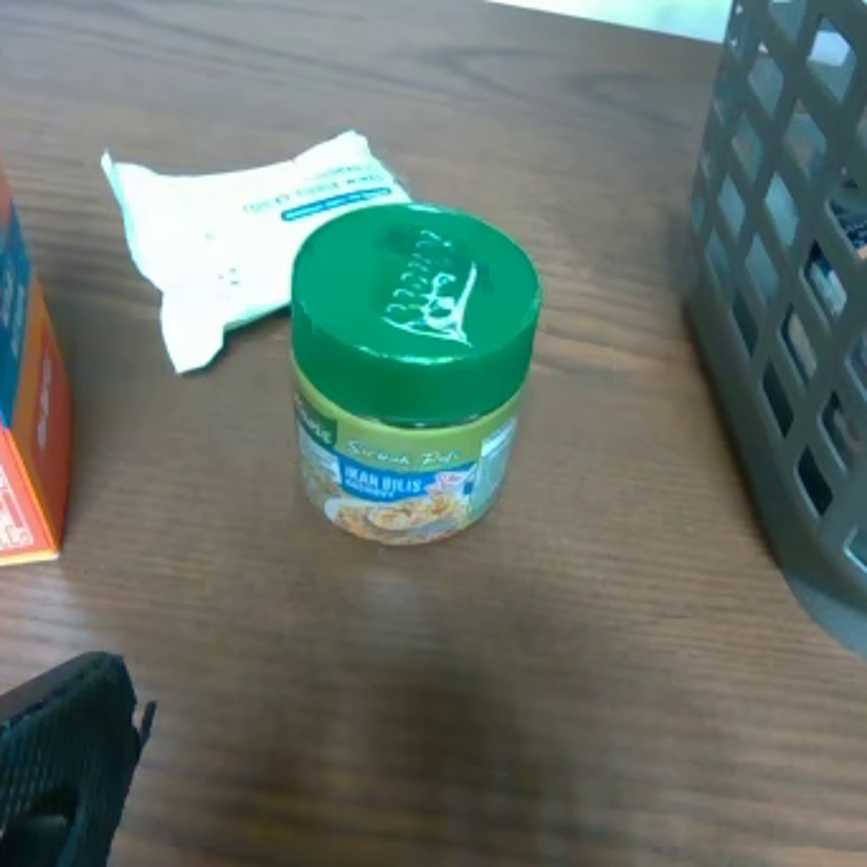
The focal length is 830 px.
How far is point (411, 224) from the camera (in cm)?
23.1
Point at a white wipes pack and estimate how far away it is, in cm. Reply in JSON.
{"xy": [216, 229], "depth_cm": 28.8}
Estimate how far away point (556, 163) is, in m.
0.425
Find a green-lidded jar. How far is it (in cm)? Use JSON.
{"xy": [414, 280], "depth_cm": 21.5}
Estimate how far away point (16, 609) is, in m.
0.222
